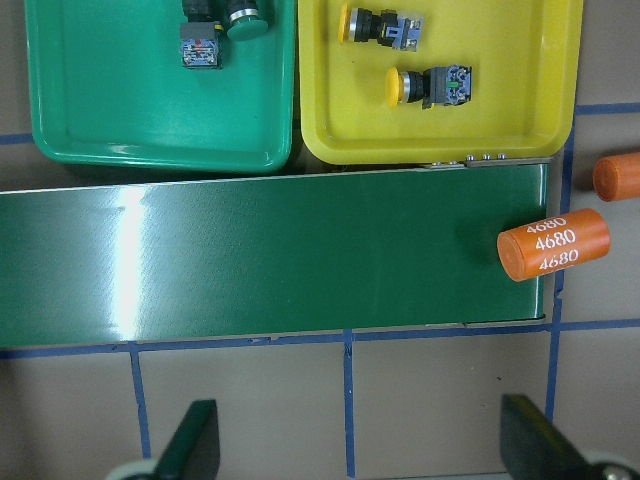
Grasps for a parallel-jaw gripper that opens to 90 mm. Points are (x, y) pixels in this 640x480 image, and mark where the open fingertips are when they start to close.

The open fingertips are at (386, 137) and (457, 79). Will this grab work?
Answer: No

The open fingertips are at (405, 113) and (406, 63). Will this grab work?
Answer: Yes

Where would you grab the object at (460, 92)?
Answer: [[425, 120], [427, 59]]

